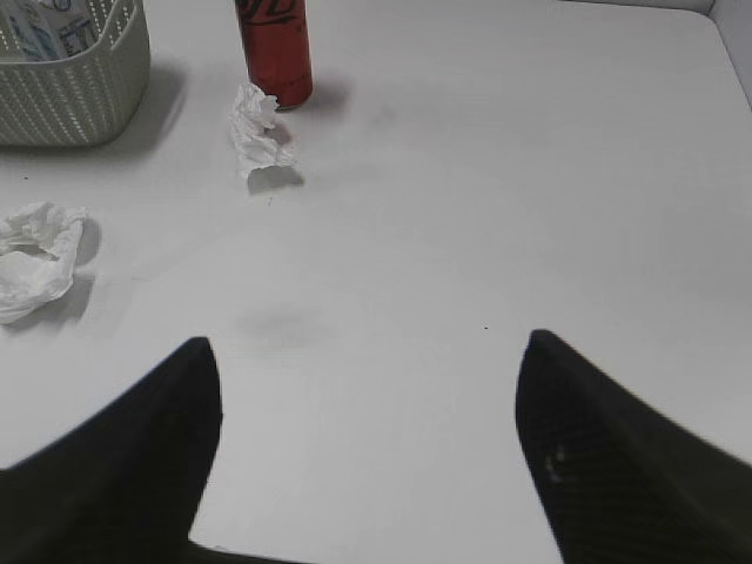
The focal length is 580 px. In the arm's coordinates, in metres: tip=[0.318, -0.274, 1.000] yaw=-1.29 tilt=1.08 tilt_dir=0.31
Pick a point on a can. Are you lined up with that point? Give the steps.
Can: pixel (273, 24)
Spot straight below the gripper: below the picture
Error right in the picture: about -0.078 m
Error up in the picture: about 0.373 m
Picture right, in the arm's axes = (cos(yaw), sin(yaw)) = (cos(-1.29), sin(-1.29)) = (0.277, -0.961)
Picture up, in the arm's axes = (-sin(yaw), cos(yaw)) = (0.961, 0.277)
Move = error right * picture right + error up * picture up = -0.078 * (0.277, -0.961) + 0.373 * (0.961, 0.277) = (0.337, 0.178) m
Goal = tip + move = (0.318, -0.274) + (0.337, 0.178) = (0.655, -0.096) m
Length of the move = sqrt(0.337^2 + 0.178^2) = 0.381 m
Lined up (within 0.02 m)? 0.381 >= 0.02, so no
